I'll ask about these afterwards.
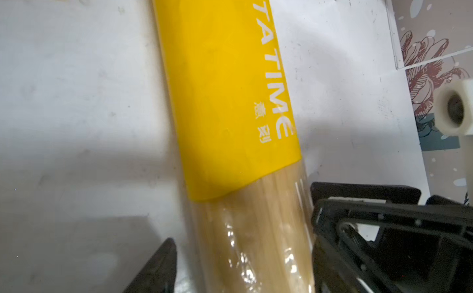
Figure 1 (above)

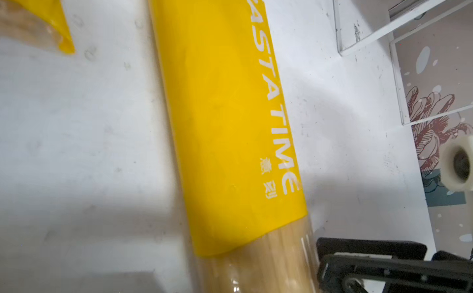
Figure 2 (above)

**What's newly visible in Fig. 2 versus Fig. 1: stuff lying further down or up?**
up

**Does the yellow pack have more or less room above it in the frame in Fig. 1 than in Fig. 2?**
less

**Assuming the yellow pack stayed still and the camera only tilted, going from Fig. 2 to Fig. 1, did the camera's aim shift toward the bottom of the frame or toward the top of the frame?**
toward the bottom of the frame

